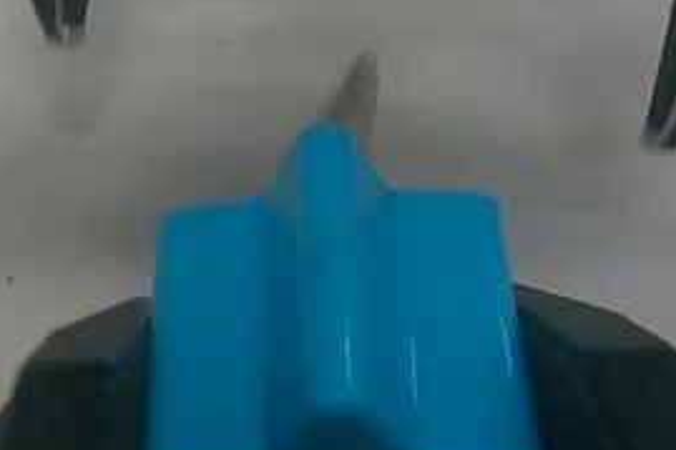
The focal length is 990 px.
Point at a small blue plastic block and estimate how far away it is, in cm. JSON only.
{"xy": [340, 368], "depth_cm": 7.2}
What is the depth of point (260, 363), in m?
0.079
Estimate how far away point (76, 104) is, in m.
0.134
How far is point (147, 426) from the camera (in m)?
0.080
